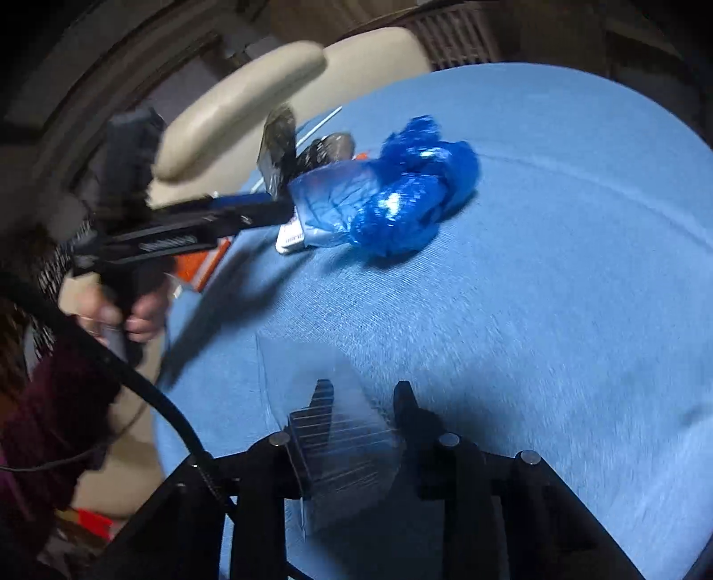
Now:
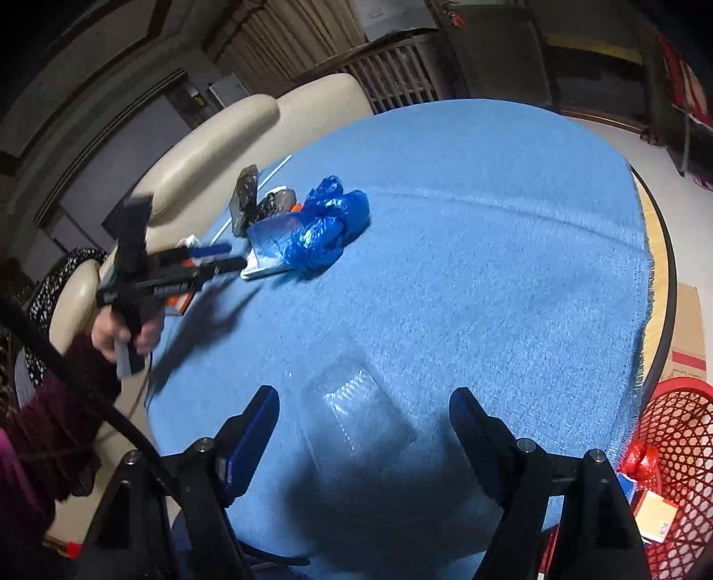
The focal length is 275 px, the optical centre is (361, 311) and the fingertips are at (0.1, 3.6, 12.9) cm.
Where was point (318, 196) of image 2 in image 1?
[408, 141]
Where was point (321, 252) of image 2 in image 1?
[413, 229]
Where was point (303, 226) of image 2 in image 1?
[384, 185]
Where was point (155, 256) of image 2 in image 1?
[163, 210]
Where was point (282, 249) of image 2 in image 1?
[346, 219]
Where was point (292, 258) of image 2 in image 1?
[364, 235]
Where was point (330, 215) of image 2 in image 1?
[429, 172]
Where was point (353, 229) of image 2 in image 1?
[457, 198]
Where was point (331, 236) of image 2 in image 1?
[429, 205]
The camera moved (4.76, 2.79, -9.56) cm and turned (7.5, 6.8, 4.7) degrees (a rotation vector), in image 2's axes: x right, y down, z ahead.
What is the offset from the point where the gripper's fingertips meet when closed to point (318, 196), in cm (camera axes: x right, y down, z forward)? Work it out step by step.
In image 1: (408, 141)
Lens distortion: too large to triangulate
Depth ≈ 26.2 cm
Right of the camera ≈ -4.4 cm
Down from the camera ≈ -11.8 cm
Offset = (right, down, depth) − fingertips = (-4.4, -11.8, 26.2) − (0.1, 3.6, 12.9) = (-4.5, -15.4, 13.3) cm
Between the fingers? no
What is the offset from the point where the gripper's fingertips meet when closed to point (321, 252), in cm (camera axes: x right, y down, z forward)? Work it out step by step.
In image 1: (413, 229)
Lens distortion: small
Without the rotation = (413, 229) rotated by (-7.5, -6.8, -4.7) degrees = (374, 265)
Parallax in x = 374 − 321 = 53 px
Pixels from centre = 374 − 361 = 13 px
Depth = (focal length × move right − pixels from centre × move ahead) / parallax = (275 × 4.76 − 13 × (-9.56)) / 53 = (1309 − (-124.28)) / 53 = 1433.28 / 53 = 27.0 cm
Right of the camera ≈ -4.0 cm
Down from the camera ≈ -6.0 cm
Offset = (right, down, depth) − fingertips = (-4.0, -6.0, 27.0) − (0.1, 3.6, 12.9) = (-4.1, -9.6, 14.1) cm
Between the fingers? no
